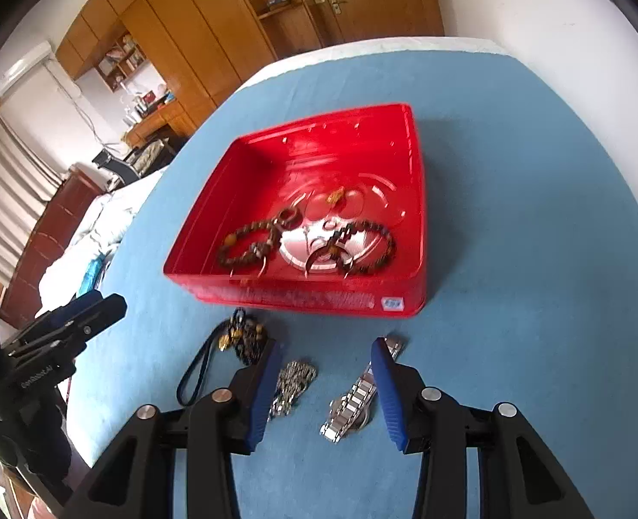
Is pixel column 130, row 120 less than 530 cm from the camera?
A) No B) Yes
B) Yes
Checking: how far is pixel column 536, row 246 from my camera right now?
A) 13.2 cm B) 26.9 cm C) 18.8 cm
C) 18.8 cm
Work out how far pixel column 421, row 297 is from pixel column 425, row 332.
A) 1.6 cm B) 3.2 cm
B) 3.2 cm
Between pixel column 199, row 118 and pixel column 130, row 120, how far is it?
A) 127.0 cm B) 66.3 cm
A) 127.0 cm
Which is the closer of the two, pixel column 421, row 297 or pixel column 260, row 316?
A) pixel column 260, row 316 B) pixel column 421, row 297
B) pixel column 421, row 297
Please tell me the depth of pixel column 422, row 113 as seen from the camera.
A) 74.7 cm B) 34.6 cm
B) 34.6 cm
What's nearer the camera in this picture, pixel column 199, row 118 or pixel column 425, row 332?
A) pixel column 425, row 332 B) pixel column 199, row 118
A) pixel column 425, row 332
